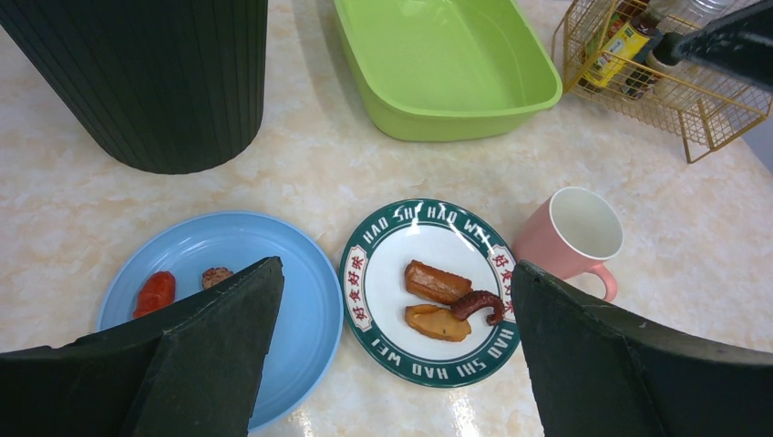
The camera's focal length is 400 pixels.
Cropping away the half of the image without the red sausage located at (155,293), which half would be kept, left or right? Left
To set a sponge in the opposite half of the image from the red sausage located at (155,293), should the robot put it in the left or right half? Right
